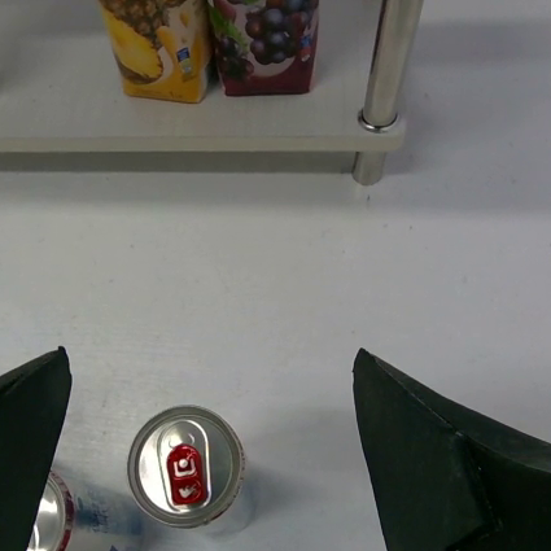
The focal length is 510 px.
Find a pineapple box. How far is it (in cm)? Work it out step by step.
Position in the image: (160, 36)
Edges: (113, 48), (210, 48)
Span in pixels = 210 − 113 = 97 px
Actual span ≈ 7.2 cm
Depth = focal length × actual span / span in pixels = 510 × 7.2 / 97 = 37.9 cm
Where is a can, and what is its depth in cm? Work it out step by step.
Position in the image: (186, 462)
Edges: (176, 408), (197, 528)
Span in pixels = √((197 − 176)² + (528 − 408)²) = 122 px
Actual span ≈ 5.2 cm
Depth = focal length × actual span / span in pixels = 510 × 5.2 / 122 = 21.7 cm
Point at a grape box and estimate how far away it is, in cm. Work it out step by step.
Position in the image: (263, 33)
Edges: (215, 45), (315, 45)
Span in pixels = 315 − 215 = 100 px
Actual span ≈ 7.3 cm
Depth = focal length × actual span / span in pixels = 510 × 7.3 / 100 = 37.2 cm
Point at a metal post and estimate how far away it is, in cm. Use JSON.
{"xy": [381, 105], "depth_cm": 36.3}
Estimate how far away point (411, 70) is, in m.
0.490
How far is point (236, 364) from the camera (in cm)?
38.1
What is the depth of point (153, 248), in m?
0.433
